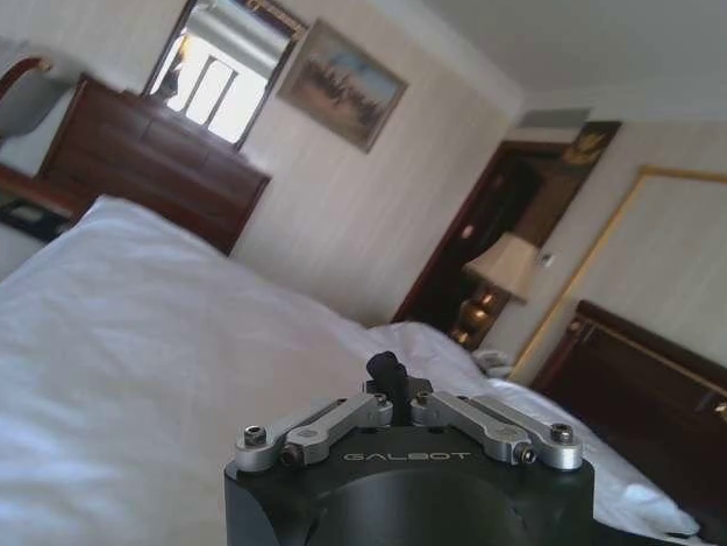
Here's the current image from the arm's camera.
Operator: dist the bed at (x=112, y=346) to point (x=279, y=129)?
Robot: 2.87 m
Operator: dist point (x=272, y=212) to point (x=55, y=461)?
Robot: 3.13 m
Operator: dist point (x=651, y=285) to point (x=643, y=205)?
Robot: 0.49 m
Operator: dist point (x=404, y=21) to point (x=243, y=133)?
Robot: 1.43 m
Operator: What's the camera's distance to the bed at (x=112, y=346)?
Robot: 0.73 m
